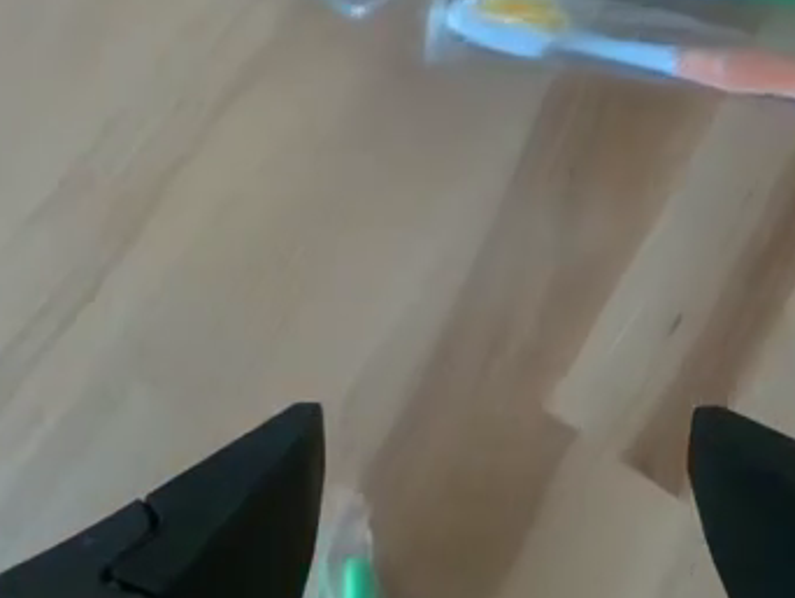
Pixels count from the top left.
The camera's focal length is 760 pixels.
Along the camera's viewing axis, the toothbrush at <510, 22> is 21.0 cm out.
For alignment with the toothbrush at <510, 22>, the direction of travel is right.
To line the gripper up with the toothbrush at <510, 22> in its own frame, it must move 6.2 cm up.
